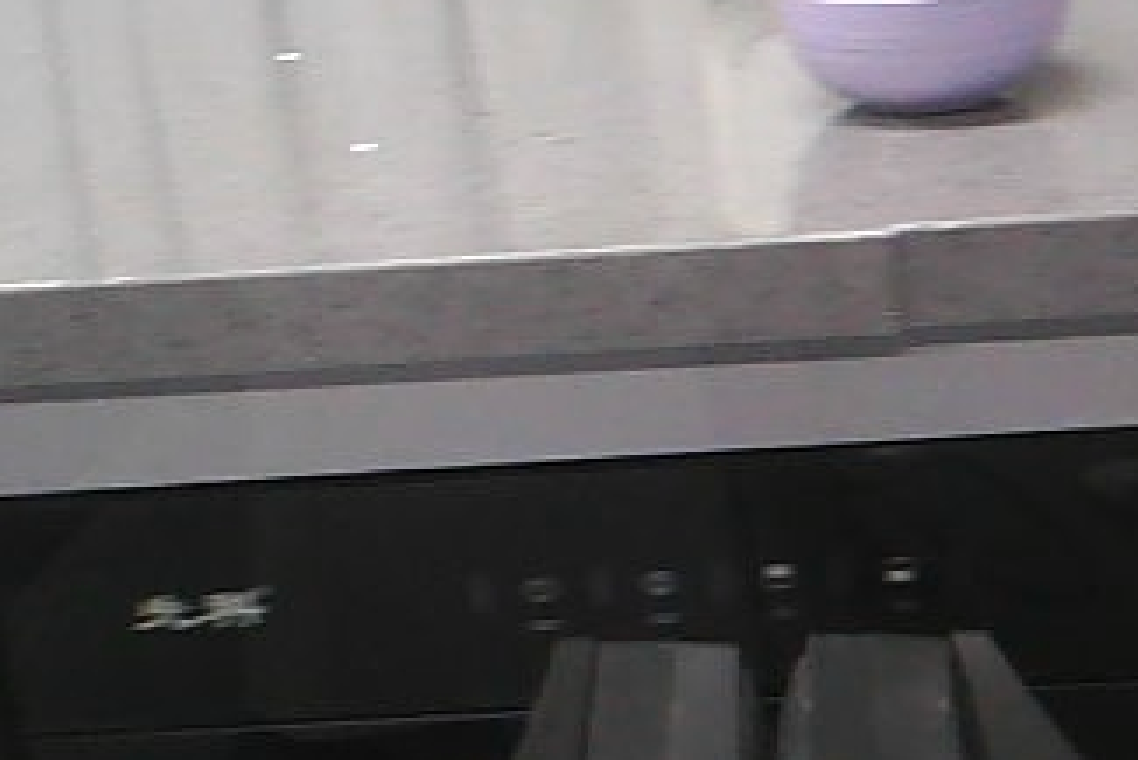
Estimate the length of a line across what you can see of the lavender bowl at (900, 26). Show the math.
Physical span ≈ 11.2 cm
Edge pixels: (786, 26), (1059, 26)
Span in the image = 1059 - 786 = 273 px
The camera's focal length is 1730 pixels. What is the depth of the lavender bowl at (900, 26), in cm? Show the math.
Distance from the camera = focal length · physical span / span in the image = 1730 · 11.2 / 273 = 71.0 cm
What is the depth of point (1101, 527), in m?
0.65
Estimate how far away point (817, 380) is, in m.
0.63
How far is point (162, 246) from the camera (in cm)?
65.5
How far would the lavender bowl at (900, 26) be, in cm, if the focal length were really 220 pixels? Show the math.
Distance from the camera = focal length · physical span / span in the image = 220 · 11.2 / 273 = 9.0 cm
